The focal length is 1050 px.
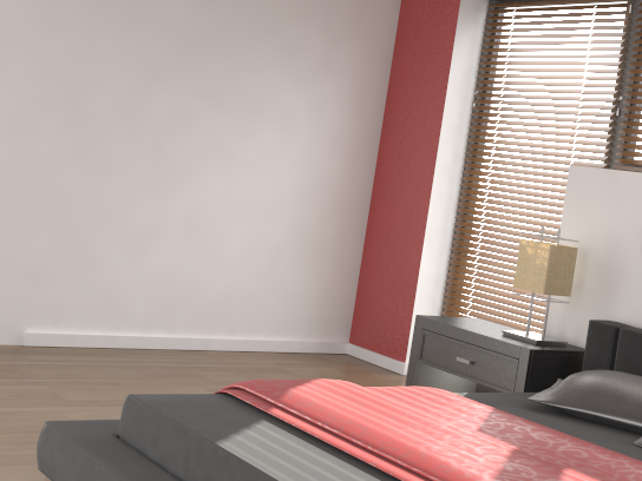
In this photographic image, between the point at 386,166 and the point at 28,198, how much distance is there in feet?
6.65

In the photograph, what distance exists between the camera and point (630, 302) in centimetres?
438

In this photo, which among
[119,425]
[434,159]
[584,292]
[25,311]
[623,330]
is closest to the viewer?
[119,425]

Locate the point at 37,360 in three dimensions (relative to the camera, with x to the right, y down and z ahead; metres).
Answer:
(-1.23, 0.52, 4.64)

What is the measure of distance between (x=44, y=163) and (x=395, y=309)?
2.04 meters

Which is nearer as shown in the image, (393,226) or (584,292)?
(584,292)

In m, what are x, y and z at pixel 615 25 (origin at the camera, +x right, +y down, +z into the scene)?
(1.42, -1.04, 4.96)

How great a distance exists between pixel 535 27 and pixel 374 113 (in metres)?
1.04

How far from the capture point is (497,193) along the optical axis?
5.44 metres

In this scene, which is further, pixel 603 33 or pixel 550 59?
pixel 550 59

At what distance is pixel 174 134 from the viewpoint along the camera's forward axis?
5.19 m

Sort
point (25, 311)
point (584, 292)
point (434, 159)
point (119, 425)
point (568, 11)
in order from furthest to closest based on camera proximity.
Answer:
1. point (434, 159)
2. point (568, 11)
3. point (25, 311)
4. point (584, 292)
5. point (119, 425)

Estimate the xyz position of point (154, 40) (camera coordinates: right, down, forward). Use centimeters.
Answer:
(-81, -97, 505)

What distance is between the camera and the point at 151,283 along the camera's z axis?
5.24m

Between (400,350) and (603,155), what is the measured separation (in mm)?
1529

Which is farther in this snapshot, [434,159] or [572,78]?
[434,159]

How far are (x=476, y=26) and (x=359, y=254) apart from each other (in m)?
1.44

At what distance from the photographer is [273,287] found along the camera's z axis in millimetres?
5665

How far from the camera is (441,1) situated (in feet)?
18.4

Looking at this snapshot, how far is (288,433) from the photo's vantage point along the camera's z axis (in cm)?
278

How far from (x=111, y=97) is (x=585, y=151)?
2.28 meters

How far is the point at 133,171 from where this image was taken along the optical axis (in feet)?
16.7

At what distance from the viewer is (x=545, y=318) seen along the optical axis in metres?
4.46
